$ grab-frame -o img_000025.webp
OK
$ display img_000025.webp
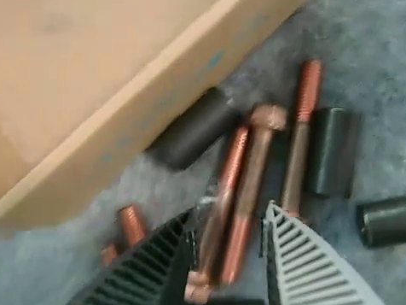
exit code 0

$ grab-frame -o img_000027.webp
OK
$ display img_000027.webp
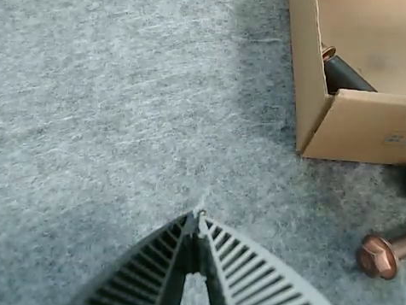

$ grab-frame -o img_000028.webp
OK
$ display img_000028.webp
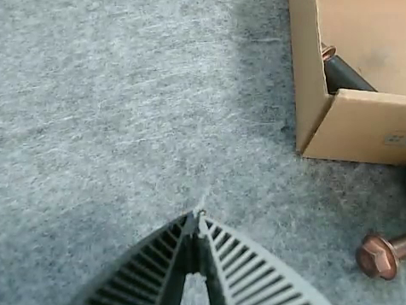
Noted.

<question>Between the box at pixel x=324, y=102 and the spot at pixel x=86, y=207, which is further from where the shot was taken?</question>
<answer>the spot at pixel x=86, y=207</answer>
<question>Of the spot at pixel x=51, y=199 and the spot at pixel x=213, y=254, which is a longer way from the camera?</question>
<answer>the spot at pixel x=51, y=199</answer>
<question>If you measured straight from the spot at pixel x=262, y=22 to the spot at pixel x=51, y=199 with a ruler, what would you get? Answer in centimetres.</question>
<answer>16.3 cm</answer>
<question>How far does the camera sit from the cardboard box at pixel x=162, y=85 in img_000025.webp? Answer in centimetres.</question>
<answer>13.4 cm</answer>
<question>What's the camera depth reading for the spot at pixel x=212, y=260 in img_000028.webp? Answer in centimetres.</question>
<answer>10.6 cm</answer>
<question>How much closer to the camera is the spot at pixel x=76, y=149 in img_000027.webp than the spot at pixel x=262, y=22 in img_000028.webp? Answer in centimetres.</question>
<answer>4.5 cm</answer>
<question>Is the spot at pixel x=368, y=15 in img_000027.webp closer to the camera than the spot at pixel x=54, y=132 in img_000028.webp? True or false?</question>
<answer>false</answer>
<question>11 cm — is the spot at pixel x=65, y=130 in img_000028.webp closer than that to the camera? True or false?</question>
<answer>false</answer>
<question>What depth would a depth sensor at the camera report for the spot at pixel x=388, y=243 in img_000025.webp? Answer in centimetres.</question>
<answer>14.4 cm</answer>
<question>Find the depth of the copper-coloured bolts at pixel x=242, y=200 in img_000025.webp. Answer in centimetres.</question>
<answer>16.3 cm</answer>
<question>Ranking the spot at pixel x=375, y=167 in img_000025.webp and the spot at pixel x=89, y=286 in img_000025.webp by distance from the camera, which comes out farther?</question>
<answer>the spot at pixel x=375, y=167 in img_000025.webp</answer>
